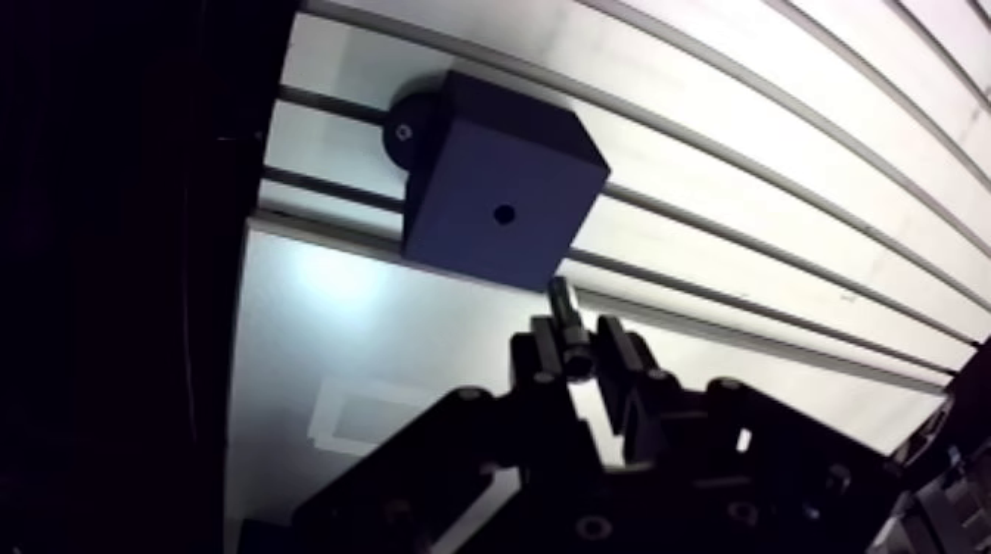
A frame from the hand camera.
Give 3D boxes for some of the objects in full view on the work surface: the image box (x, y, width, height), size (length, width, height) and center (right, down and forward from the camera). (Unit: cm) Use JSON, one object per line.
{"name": "dark block with hole", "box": [403, 72, 206, 218], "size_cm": [7.9, 7.7, 6.8], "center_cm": [-0.2, -5.1, 27.7]}

